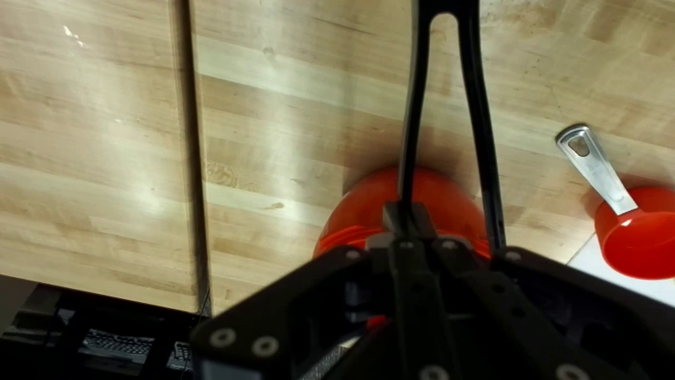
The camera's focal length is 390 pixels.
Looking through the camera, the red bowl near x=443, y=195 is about 255 mm away.
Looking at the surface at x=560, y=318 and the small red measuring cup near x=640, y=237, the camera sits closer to the surface at x=560, y=318.
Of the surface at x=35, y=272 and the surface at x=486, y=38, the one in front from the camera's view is the surface at x=486, y=38.
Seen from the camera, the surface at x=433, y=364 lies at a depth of 71 mm.
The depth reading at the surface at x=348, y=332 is 119 mm.
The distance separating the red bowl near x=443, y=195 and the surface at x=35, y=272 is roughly 513 mm.
